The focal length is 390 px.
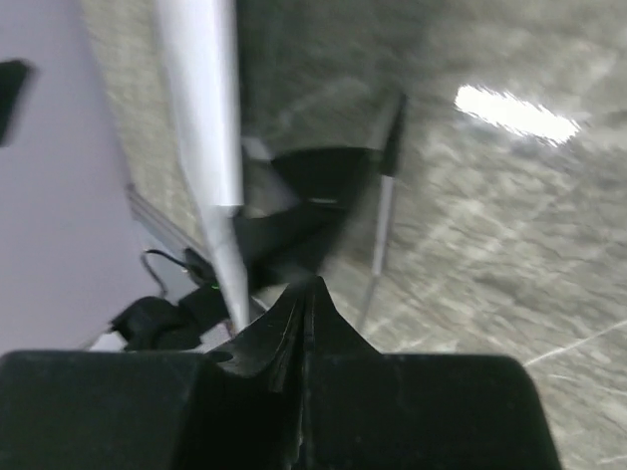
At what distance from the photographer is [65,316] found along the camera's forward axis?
74.9 centimetres

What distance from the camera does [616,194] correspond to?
17.9 centimetres

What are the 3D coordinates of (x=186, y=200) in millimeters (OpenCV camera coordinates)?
(-175, -48, 545)

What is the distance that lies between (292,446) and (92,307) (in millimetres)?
838

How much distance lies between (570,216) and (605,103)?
5.8cm

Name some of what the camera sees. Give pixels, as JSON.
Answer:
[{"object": "stand wire", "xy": [382, 221]}]

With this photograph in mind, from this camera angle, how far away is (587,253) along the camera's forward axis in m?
0.200

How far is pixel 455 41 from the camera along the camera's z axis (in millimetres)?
199

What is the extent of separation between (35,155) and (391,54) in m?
0.575

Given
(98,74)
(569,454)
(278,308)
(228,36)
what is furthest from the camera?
(98,74)

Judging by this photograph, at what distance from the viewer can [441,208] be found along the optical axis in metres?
0.253

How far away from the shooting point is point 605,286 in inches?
7.92

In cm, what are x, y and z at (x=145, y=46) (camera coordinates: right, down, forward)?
(-18.6, -20.8, 43.0)

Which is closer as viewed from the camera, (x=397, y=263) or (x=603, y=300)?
(x=603, y=300)

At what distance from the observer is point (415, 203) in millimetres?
267

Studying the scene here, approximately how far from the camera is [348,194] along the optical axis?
12.6cm

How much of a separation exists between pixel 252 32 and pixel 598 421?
0.363m

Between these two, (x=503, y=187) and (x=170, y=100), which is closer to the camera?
(x=503, y=187)
